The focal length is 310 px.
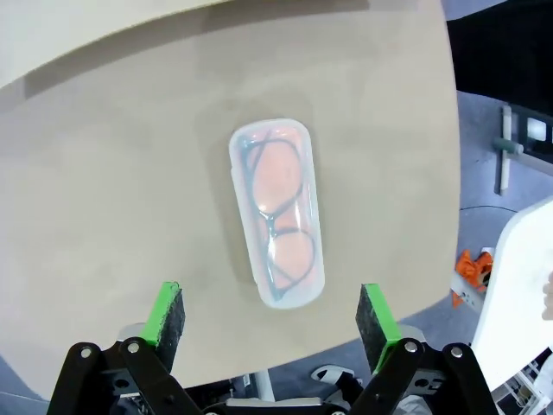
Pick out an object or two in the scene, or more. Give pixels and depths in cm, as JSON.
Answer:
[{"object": "pale pink pack", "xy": [275, 212], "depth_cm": 26.8}]

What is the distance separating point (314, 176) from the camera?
0.863ft

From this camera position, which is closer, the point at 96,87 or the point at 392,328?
the point at 392,328

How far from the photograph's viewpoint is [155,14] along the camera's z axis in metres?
0.153

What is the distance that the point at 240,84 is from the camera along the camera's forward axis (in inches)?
8.78

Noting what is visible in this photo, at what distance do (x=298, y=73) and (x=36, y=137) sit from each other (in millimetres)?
223

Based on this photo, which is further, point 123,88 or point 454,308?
point 454,308

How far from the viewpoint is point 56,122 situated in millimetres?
200

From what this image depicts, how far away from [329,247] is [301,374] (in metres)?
1.711

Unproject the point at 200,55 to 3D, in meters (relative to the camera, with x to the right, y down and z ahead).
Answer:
(-0.057, -0.118, 0.208)

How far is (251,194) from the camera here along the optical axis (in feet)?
0.845

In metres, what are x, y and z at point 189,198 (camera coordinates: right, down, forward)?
(-0.072, -0.013, 0.249)

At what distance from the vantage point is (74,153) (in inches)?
8.39

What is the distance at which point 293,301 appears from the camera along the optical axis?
12.11 inches

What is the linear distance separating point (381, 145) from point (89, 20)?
0.249 m

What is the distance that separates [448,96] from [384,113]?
7.8 cm

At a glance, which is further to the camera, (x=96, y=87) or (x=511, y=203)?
(x=511, y=203)

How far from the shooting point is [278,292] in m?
0.300
